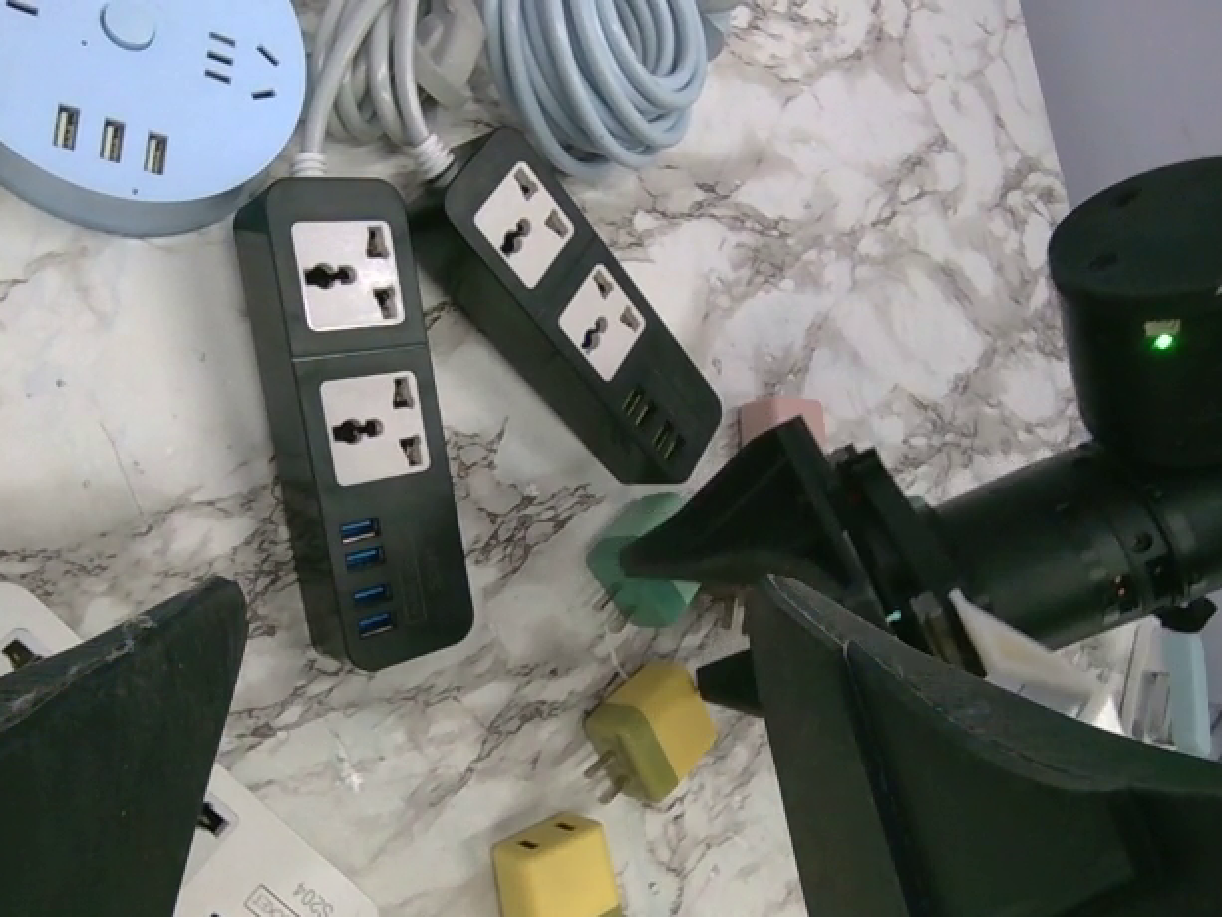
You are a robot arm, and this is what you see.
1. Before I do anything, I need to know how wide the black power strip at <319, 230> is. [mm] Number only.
55
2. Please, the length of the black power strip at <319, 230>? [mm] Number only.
157
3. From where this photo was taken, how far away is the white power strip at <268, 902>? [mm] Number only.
254
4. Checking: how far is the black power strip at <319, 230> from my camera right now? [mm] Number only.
272
